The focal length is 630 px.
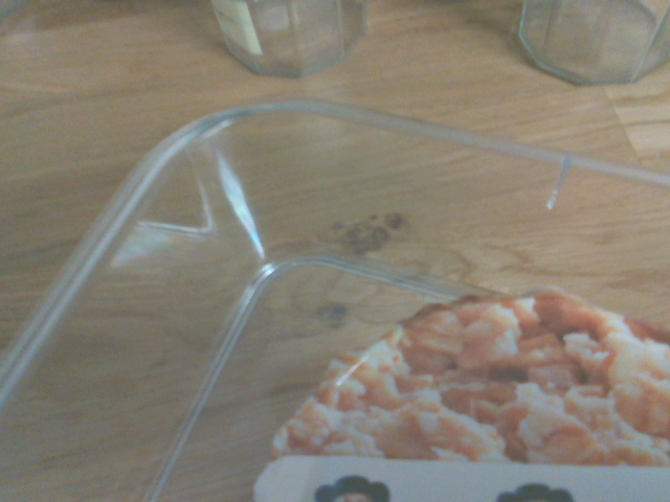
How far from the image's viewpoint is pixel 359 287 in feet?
1.16

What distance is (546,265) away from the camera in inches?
13.74

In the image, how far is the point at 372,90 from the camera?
43.0 cm

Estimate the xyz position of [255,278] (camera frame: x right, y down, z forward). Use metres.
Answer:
(-0.044, 0.015, 0.358)

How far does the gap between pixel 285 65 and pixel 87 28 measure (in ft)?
0.53

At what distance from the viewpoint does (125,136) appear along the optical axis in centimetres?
42.1

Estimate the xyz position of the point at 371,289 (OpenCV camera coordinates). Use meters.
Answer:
(0.020, 0.020, 0.351)

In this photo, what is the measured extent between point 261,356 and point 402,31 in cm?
26.1

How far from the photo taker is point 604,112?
406 millimetres

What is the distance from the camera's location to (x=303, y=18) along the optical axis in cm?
40.5

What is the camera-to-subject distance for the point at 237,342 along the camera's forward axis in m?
0.34

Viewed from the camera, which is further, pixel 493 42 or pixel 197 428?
pixel 493 42

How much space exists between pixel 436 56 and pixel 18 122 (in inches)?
11.35

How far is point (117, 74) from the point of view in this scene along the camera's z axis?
452 millimetres

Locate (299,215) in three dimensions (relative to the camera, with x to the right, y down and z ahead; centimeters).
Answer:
(-2.0, -2.1, 36.6)

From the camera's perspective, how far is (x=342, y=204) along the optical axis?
0.37 meters

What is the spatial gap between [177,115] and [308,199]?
12.6 centimetres

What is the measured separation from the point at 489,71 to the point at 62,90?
0.29m

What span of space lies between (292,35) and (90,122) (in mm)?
148

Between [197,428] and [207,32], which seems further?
[207,32]
